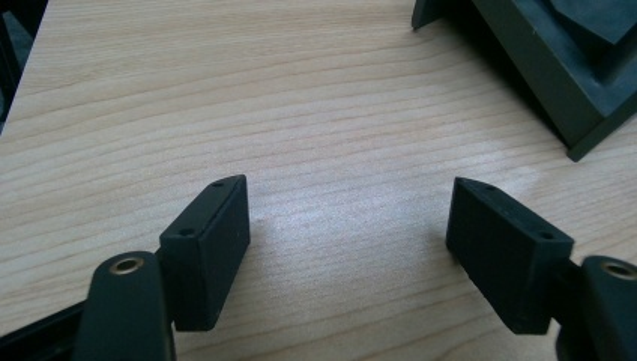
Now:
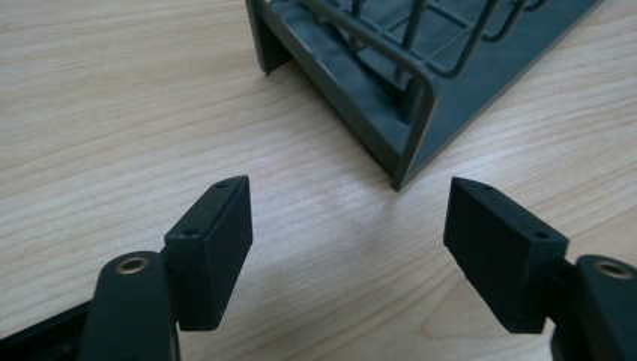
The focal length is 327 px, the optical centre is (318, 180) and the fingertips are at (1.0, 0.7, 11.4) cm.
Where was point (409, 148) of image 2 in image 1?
[622, 108]
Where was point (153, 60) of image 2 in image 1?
[295, 6]
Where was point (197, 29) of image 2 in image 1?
out of view
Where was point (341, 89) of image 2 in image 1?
[538, 35]
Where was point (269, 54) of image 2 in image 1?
[427, 6]
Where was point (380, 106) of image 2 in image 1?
[574, 61]
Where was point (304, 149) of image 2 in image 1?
[463, 107]
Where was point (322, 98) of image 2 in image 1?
[482, 57]
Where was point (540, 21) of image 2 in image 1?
out of view
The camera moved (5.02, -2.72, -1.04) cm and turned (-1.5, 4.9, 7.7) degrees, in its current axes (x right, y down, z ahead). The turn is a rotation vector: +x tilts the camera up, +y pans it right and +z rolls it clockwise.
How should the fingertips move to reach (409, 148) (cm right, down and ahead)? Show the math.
Same point in image 1: (622, 108)
Lens distortion: small
With the camera's turn undone = (622, 108) rotated by (1.5, -4.9, -7.7) degrees = (564, 68)
Shift in x = 564 - 409 = 155 px
Pixels from centre = 564 - 318 = 246 px
Depth = (focal length · move right - pixels from centre · move ahead) / shift = (327 · 5.02 - 246 · (-1.04)) / 155 = (1641.54 - (-255.84)) / 155 = 1897.38 / 155 = 12.2 cm
Right of the camera = (x - centre x) · depth / focal length = (409 - 318) · 12.2 / 327 = 3.4 cm
Down from the camera = (y - centre y) · depth / focal length = (148 - 180) · 12.2 / 327 = -1.2 cm
From the fingertips = (right, down, depth) - fingertips = (3.4, -1.2, 12.2) - (1.0, 0.7, 11.4) = (2.4, -1.9, 0.8) cm
Is that point where the fingertips would close? maybe
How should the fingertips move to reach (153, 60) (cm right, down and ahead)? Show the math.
Same point in image 1: (295, 6)
Lens distortion: small
With the camera's turn undone = (295, 6) rotated by (1.5, -4.9, -7.7) degrees = (242, -1)
Shift in x = 242 - 153 = 89 px
Pixels from centre = 242 - 318 = -76 px
Depth = (focal length · move right - pixels from centre · move ahead) / shift = (327 · 5.02 - (-76) · (-1.04)) / 89 = (1641.54 - 79.04) / 89 = 1562.5 / 89 = 17.6 cm
Right of the camera = (x - centre x) · depth / focal length = (153 - 318) · 17.6 / 327 = -8.9 cm
Down from the camera = (y - centre y) · depth / focal length = (60 - 180) · 17.6 / 327 = -6.5 cm
From the fingertips = (right, down, depth) - fingertips = (-8.9, -6.5, 17.6) - (1.0, 0.7, 11.4) = (-9.9, -7.2, 6.2) cm
Is that point where the fingertips would close? no
